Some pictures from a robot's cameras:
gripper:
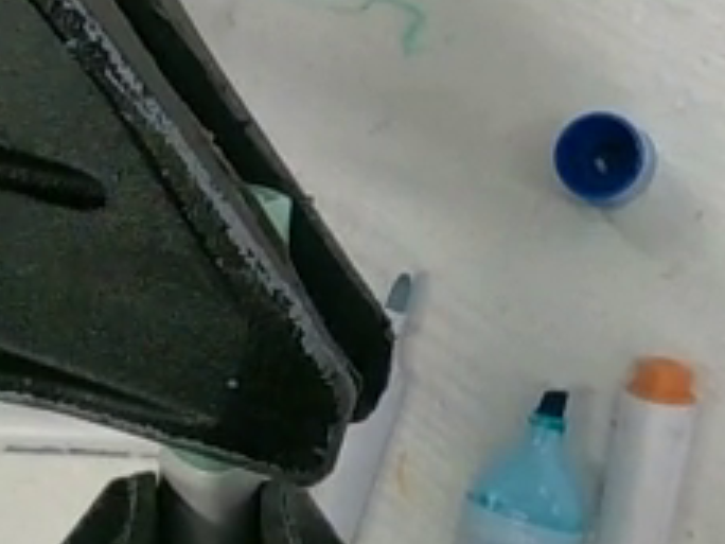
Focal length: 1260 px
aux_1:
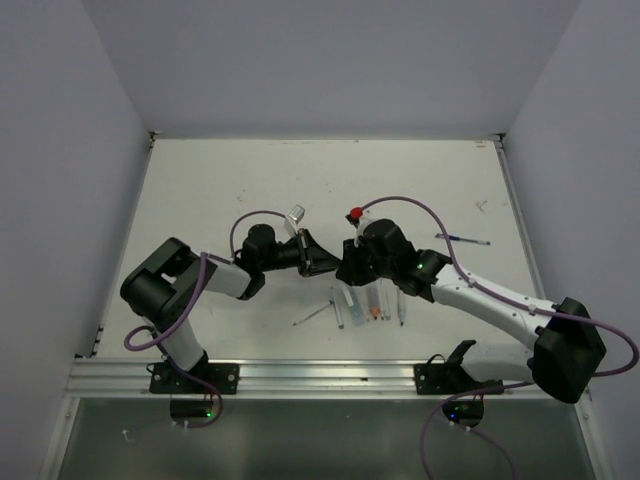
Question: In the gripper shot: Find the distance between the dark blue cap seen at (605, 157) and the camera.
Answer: About 21.5 cm.

